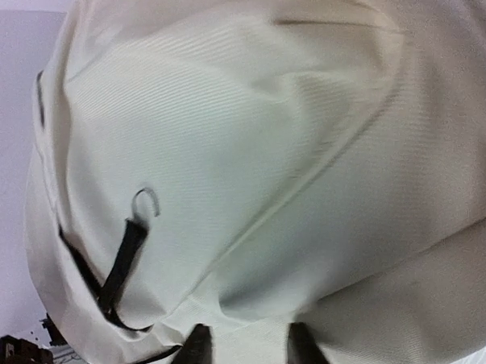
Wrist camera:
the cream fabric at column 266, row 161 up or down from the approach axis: up
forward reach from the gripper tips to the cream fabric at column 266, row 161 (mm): 9
